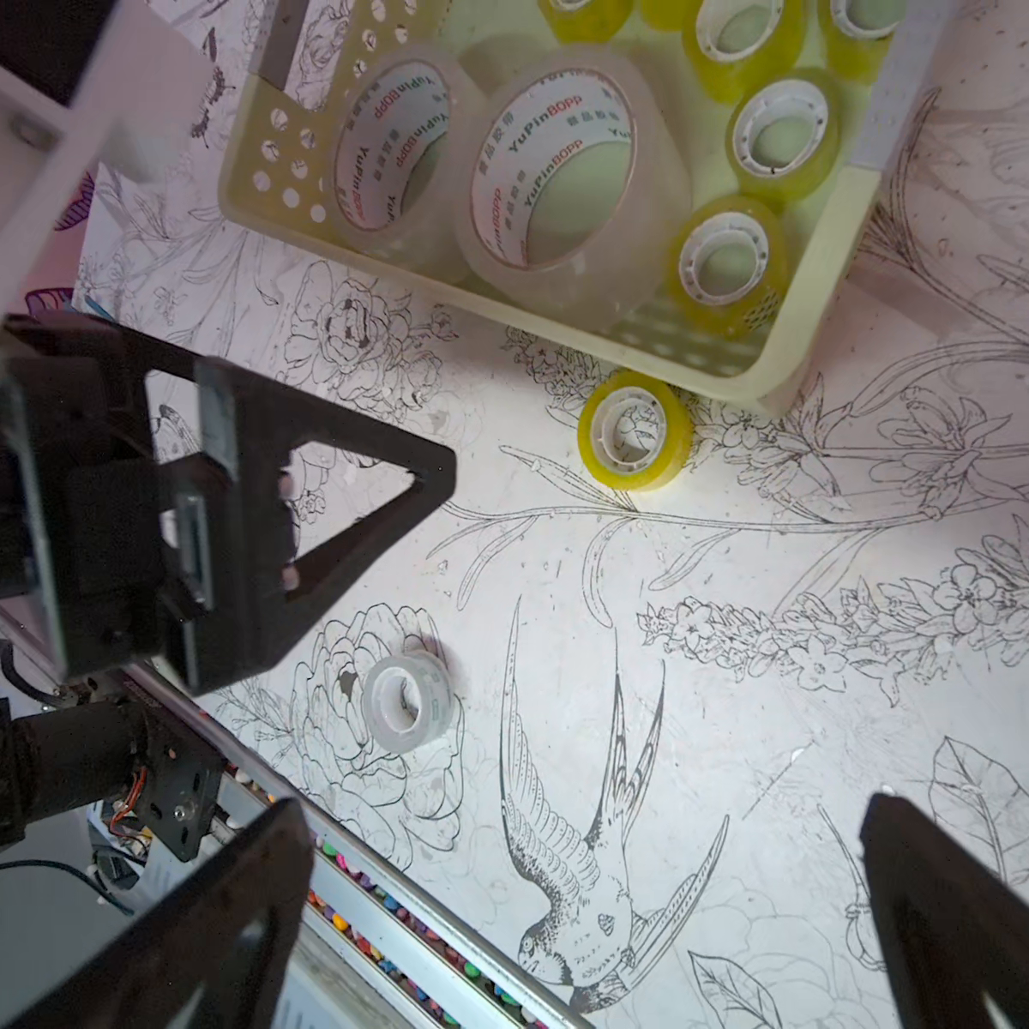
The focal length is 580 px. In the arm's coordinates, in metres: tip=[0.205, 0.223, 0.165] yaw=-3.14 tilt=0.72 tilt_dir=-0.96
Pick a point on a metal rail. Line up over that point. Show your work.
Metal rail: pixel (399, 935)
Going straight down, the gripper lands at: (767, 680)
Gap right in the image ≈ -0.195 m
Gap up in the image ≈ -0.141 m
Image right, in the arm's axes = (cos(yaw), sin(yaw)) = (cos(-3.14), sin(-3.14)) = (-1.000, -0.002)
Image up, in the arm's axes = (-sin(yaw), cos(yaw)) = (0.002, -1.000)
Move = gap right × image right + gap up × image up = -0.195 × (-1.000, -0.002) + (-0.141) × (0.002, -1.000) = (0.195, 0.141) m
Goal = tip + move = (0.205, 0.223) + (0.195, 0.141) = (0.400, 0.364) m
Length of the move = √(0.195² + 0.141²) = 0.241 m
Lined up before moving (within 0.02 m)? 0.241 ≥ 0.02, so no
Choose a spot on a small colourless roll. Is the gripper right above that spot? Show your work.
Small colourless roll: pixel (407, 701)
Going straight down, the gripper lands at: (767, 680)
Gap right in the image ≈ -0.191 m
Gap up in the image ≈ -0.026 m
Image right, in the arm's axes = (cos(yaw), sin(yaw)) = (cos(-3.14), sin(-3.14)) = (-1.000, -0.002)
Image up, in the arm's axes = (-sin(yaw), cos(yaw)) = (0.002, -1.000)
Move = gap right × image right + gap up × image up = -0.191 × (-1.000, -0.002) + (-0.026) × (0.002, -1.000) = (0.191, 0.026) m
Goal = tip + move = (0.205, 0.223) + (0.191, 0.026) = (0.396, 0.249) m
Length of the move = √(0.191² + 0.026²) = 0.193 m
Lined up (within 0.02 m)? 0.193 ≥ 0.02, so no
